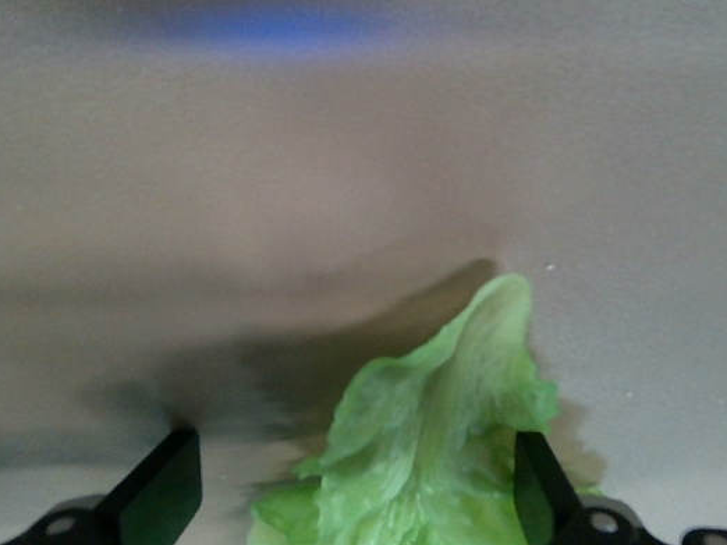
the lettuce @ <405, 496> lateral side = right
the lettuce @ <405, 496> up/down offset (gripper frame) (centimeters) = 0.8 down
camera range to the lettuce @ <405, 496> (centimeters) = 14.9
